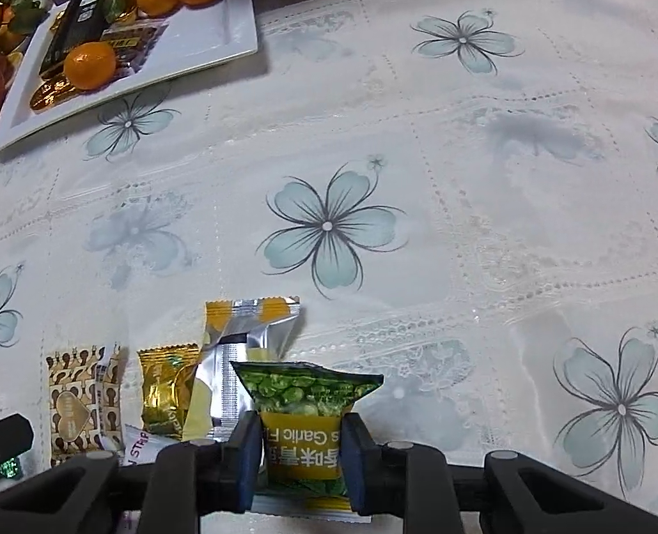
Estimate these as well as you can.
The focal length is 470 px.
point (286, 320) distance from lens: 23 centimeters.
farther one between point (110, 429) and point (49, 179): Point (49, 179).
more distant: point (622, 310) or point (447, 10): Point (447, 10).
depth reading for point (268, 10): 36 centimeters.
